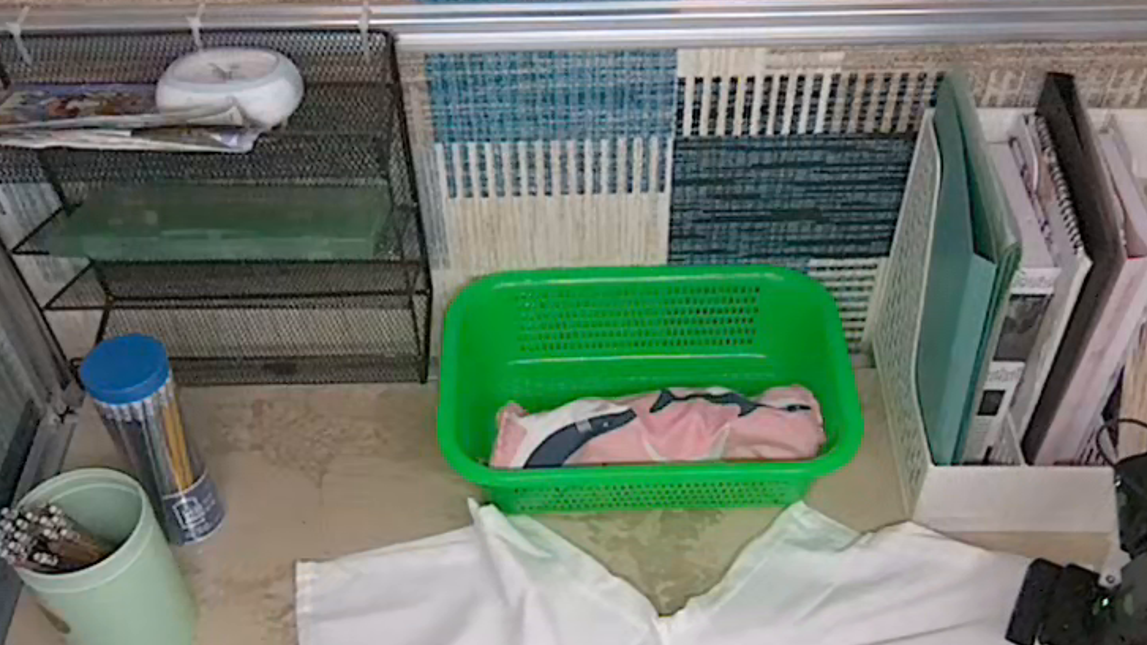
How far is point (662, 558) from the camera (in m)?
1.078
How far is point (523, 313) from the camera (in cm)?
119.4
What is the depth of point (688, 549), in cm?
108.7
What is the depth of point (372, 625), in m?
1.036
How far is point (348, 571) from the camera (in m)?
1.067
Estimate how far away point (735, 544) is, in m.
1.086
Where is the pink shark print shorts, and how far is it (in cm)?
(684, 422), 106.8 cm
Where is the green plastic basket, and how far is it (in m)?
(675, 386), 1.103 m
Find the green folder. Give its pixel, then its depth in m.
(967, 285), 0.884 m
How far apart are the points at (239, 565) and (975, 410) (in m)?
0.653
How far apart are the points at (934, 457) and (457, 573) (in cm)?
43.0
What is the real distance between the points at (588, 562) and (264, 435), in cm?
35.6
